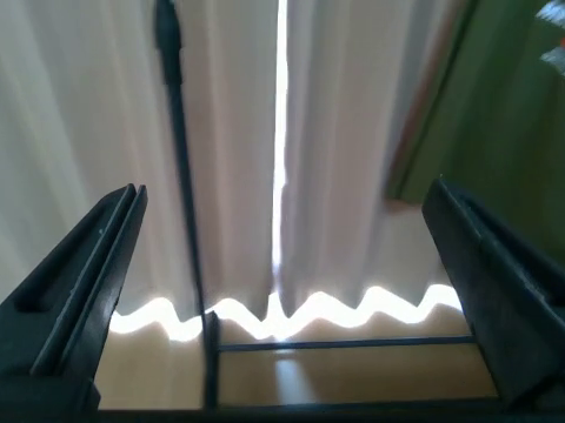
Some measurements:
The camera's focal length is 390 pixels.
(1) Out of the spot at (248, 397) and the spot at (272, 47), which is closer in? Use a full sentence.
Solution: Between the spot at (248, 397) and the spot at (272, 47), the lens is nearest to the spot at (272, 47).
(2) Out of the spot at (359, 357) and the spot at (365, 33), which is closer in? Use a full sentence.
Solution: Between the spot at (359, 357) and the spot at (365, 33), the lens is nearest to the spot at (365, 33).
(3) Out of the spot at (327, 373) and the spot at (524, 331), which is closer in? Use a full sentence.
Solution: Between the spot at (327, 373) and the spot at (524, 331), the lens is nearest to the spot at (524, 331).
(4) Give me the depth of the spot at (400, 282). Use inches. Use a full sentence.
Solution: The distance between the camera and the spot at (400, 282) comes out to 41.5 inches.
